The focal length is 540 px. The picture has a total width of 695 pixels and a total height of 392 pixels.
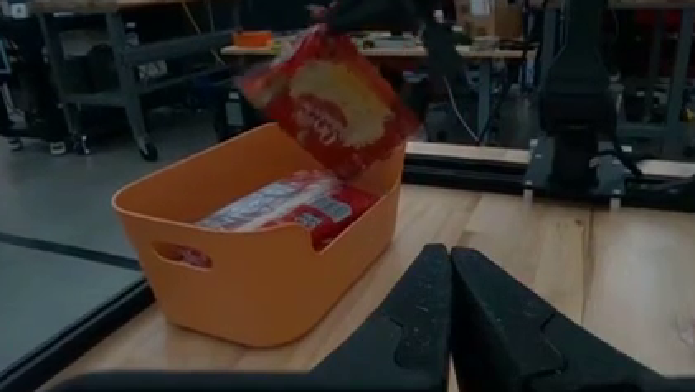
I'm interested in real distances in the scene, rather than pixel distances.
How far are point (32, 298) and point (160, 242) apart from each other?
223.0 centimetres

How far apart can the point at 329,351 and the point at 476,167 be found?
0.44 m

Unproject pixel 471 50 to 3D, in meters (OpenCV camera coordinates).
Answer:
(0.774, -0.905, 3.238)

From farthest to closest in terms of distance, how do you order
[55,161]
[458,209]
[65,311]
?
[55,161], [65,311], [458,209]

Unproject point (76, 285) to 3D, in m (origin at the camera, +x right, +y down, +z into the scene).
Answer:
(-1.138, 0.376, 2.404)

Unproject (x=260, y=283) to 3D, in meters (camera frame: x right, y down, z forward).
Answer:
(-0.067, 0.068, 0.431)

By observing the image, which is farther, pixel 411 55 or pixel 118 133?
pixel 118 133

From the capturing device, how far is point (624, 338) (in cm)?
44.1

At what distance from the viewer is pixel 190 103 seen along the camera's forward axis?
4764mm

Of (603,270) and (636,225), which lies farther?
(636,225)

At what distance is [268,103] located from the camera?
1.660 feet

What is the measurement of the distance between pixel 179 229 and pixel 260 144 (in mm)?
224

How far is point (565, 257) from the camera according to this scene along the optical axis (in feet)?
1.87

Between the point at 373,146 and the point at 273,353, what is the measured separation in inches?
8.36

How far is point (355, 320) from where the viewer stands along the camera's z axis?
0.50m

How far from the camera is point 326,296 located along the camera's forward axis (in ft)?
1.61

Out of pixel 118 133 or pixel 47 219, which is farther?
pixel 118 133

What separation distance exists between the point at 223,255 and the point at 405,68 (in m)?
3.13

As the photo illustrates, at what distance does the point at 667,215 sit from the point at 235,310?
0.54 meters

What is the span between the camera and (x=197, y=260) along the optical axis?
46.3 cm

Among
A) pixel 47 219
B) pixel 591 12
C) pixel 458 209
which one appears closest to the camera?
pixel 591 12

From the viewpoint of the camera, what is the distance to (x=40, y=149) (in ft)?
14.37

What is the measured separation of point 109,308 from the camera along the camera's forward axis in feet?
1.70
